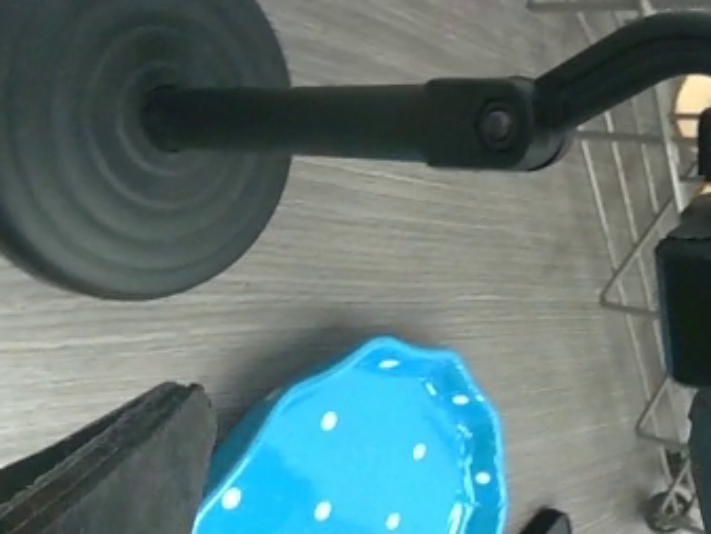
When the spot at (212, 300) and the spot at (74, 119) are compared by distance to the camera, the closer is the spot at (74, 119).
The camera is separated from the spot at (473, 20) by 38.4 cm.
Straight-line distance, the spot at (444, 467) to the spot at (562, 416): 13.2 cm.
